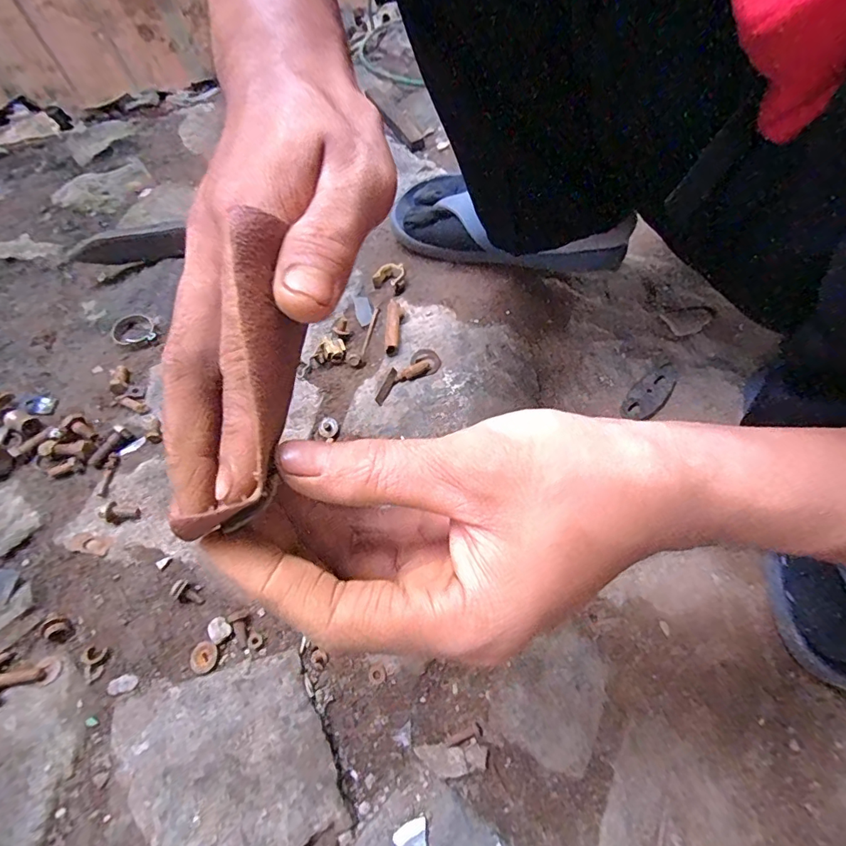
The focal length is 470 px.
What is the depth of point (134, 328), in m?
0.457
